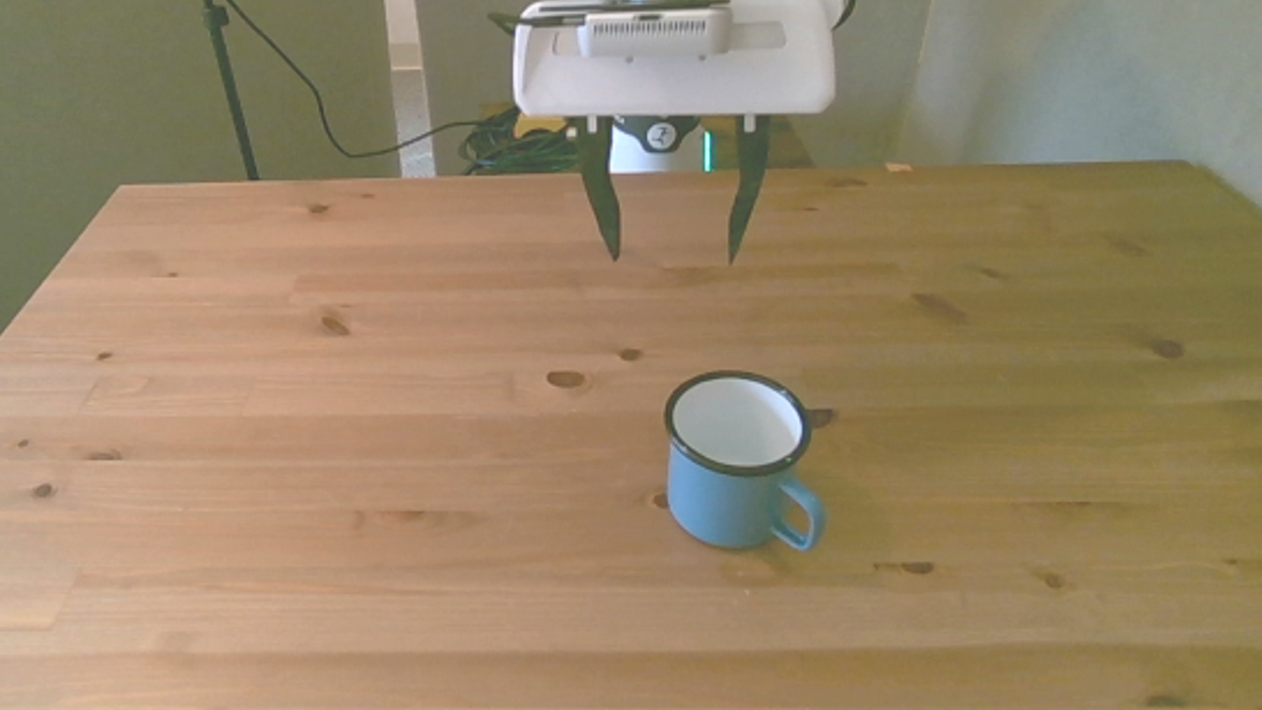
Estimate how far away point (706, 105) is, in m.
0.556
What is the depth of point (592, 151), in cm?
59.3
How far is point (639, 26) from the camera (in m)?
0.556
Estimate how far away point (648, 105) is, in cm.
56.7
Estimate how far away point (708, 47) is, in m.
0.545
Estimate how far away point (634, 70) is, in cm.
56.2
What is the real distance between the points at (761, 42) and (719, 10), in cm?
3.1
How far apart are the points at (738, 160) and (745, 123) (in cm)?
2.3
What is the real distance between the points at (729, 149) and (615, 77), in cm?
8.3
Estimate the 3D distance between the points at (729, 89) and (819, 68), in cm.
5.3
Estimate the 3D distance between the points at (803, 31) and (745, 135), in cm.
7.0
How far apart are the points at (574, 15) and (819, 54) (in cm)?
14.7
